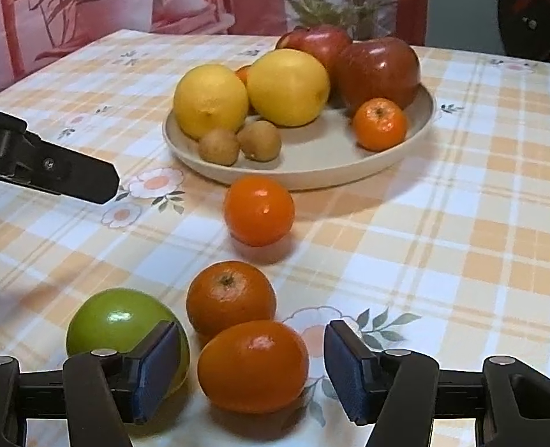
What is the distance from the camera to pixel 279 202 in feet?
0.792

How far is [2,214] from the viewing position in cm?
31.7

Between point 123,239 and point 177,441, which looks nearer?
point 177,441

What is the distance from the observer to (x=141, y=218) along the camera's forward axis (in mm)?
294

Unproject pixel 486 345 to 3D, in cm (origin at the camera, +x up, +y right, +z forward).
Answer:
(-5.2, 9.1, 18.6)

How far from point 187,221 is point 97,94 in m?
0.285

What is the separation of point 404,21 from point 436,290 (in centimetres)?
98.5

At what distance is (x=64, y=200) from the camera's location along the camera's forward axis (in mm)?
322

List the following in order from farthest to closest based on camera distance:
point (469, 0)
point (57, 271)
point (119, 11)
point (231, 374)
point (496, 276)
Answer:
point (469, 0) > point (119, 11) > point (57, 271) > point (496, 276) > point (231, 374)

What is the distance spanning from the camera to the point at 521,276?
21.3 cm

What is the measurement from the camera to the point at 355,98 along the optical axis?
0.326 metres

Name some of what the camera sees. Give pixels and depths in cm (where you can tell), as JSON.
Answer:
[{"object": "beige plate", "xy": [336, 156]}, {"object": "green apple", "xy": [110, 322], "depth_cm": 15.2}]

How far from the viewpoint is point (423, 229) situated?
252 mm

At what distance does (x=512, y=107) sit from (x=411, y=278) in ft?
0.734

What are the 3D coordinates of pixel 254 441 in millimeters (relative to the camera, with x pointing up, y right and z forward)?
(-83, -7, 168)

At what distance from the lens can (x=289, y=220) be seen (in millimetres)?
243

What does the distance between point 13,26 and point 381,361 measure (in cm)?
82.7

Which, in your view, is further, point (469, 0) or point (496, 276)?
point (469, 0)
